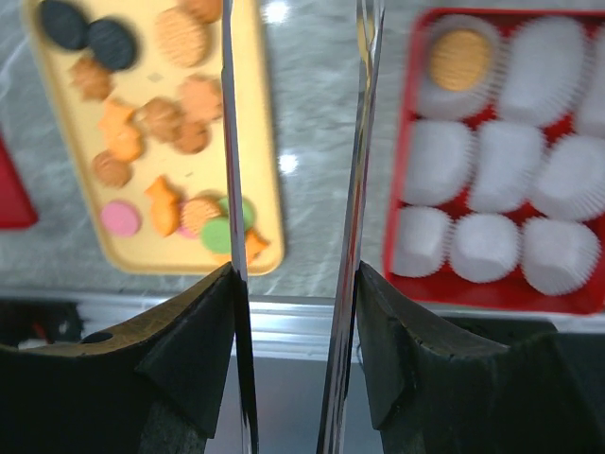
Is the orange flower cookie at x=91, y=78 located at a straight-line distance greater than 82 cm from the gripper's fingertips? Yes or no?
Answer:
no
To get to the red tray at x=511, y=293, must the orange flower cookie at x=91, y=78 move right or left in the picture?
Answer:
right
With respect to the orange-brown cookie at x=183, y=38, does the yellow tray at x=144, y=253 appear down or up in the frame?
Answer:
down
Is the orange-brown cookie at x=183, y=38 to the left of the fingers? Yes or no?
Answer:
yes
vertically in the picture, does the red tray at x=511, y=293 go down or up to reach the orange-brown cookie at x=183, y=38?
Answer:
up
Can you tell me if the yellow tray at x=144, y=253 is right or left of the red tray at x=511, y=293 in this shot?
Answer:
left
Advancing 48 cm: do the gripper fingertips pass the orange-brown cookie at x=183, y=38? Yes or no?
Answer:
yes
